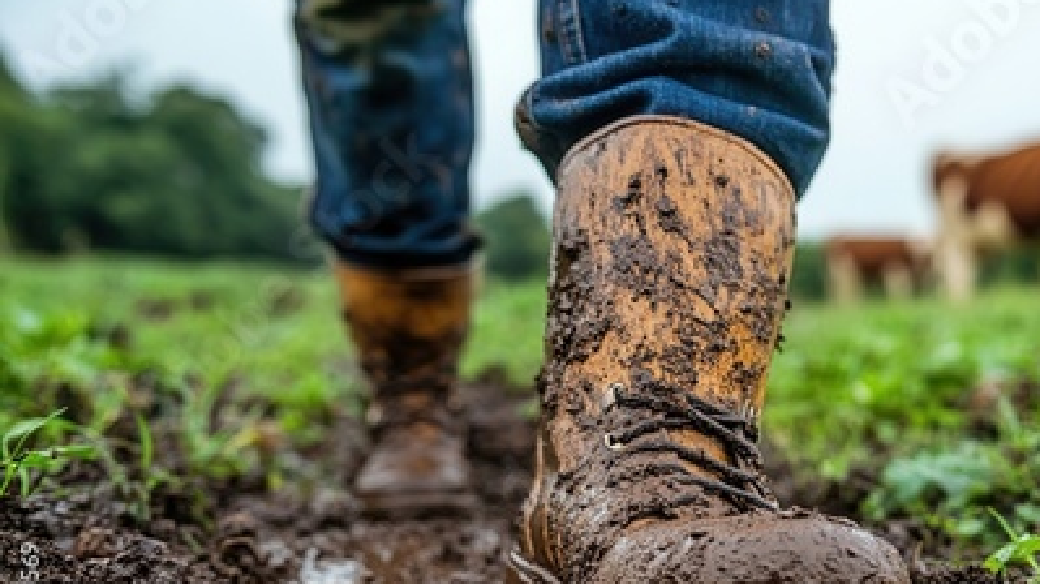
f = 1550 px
Is the boot shaft at column 663, row 272 more than 300 mm in width?

no

